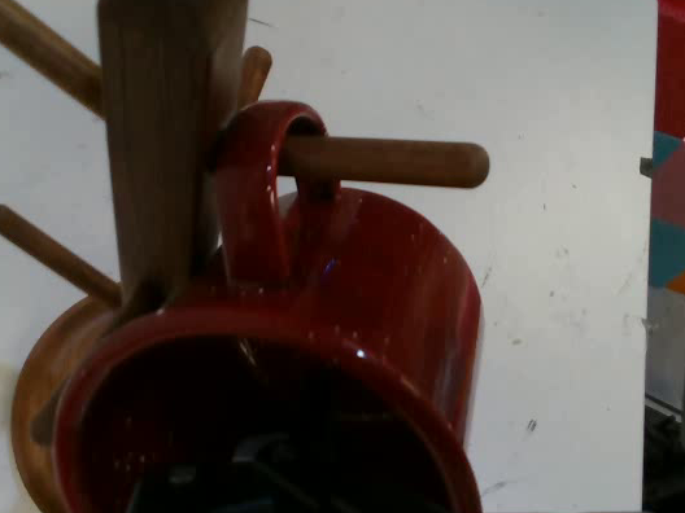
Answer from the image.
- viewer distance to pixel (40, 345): 16 inches.
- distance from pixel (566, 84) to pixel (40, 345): 16 inches.
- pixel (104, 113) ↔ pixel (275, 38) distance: 16 inches.
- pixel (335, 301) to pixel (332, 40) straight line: 17 inches.
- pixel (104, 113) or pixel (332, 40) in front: Pixel (104, 113).
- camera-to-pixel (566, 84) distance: 23 inches.
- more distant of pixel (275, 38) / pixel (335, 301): Pixel (275, 38).
